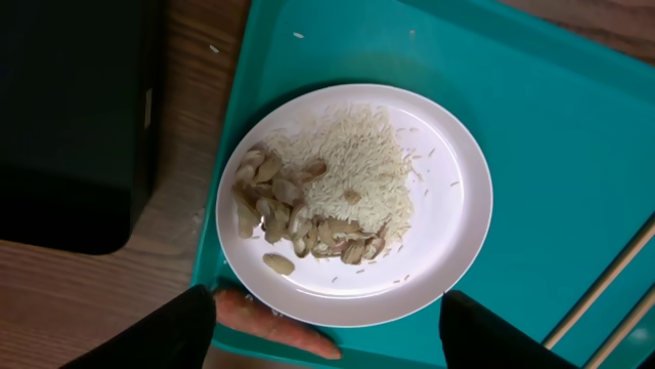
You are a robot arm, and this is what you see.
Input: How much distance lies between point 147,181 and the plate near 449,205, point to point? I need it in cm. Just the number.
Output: 20.9
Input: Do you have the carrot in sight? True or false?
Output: true
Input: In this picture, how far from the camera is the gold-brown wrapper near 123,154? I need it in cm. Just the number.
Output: no gold-brown wrapper in view
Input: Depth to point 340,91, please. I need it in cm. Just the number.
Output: 19.7
